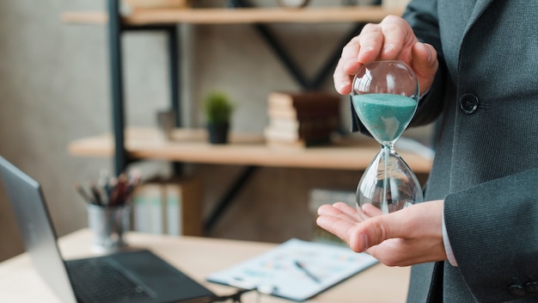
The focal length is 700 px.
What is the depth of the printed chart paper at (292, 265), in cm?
150.3
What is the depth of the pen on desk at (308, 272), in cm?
148.5
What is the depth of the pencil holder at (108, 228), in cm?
167.6
